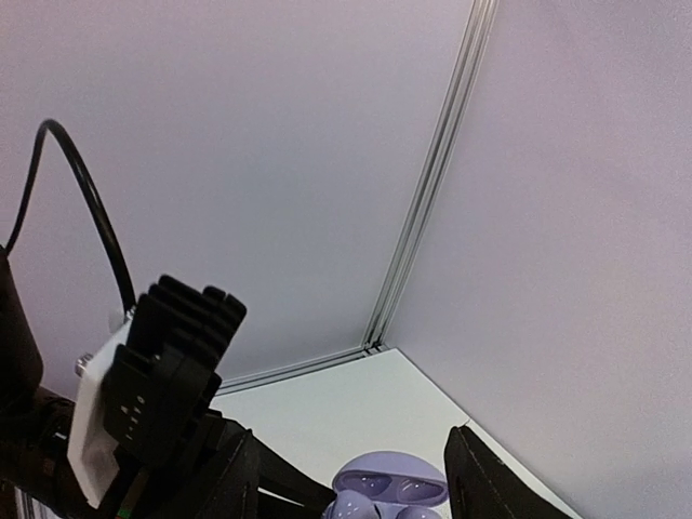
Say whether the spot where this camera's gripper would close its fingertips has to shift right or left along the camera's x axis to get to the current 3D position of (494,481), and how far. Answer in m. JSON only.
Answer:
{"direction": "right", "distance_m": 0.029}

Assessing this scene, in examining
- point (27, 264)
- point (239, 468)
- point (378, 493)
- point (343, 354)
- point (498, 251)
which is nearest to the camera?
point (239, 468)

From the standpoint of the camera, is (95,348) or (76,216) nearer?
(76,216)

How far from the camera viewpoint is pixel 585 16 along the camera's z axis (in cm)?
40.8

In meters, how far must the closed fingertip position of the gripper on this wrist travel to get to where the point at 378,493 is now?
0.05

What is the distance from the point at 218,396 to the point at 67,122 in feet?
1.50

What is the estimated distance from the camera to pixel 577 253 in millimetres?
483

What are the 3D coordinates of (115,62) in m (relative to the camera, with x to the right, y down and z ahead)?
(-0.254, -0.215, 0.308)

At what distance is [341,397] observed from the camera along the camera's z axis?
62.8cm

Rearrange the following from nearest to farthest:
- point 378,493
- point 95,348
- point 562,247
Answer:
point 378,493 < point 95,348 < point 562,247

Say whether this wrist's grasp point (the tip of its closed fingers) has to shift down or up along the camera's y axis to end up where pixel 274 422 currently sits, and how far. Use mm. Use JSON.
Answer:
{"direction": "down", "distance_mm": 206}

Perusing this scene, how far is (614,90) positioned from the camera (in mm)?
403

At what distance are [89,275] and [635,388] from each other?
78.5 cm

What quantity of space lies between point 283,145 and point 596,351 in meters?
0.56

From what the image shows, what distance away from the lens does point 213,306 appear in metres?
0.09

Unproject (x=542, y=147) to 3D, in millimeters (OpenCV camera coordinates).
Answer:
(310, -177, 514)

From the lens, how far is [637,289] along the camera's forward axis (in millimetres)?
410

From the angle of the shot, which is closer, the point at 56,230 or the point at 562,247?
the point at 56,230

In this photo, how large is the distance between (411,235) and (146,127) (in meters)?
0.52

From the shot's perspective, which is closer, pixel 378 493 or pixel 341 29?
pixel 378 493

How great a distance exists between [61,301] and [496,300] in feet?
2.23

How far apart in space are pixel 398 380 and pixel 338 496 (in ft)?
2.00

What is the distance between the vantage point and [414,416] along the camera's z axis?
0.62m

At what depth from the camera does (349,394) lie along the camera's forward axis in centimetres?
63.9

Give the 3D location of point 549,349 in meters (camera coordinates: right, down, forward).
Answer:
(0.328, 0.148, 0.526)

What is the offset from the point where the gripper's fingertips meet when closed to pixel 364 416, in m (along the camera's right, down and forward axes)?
(0.028, 0.220, 0.504)

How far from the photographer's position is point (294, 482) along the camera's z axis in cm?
13.0
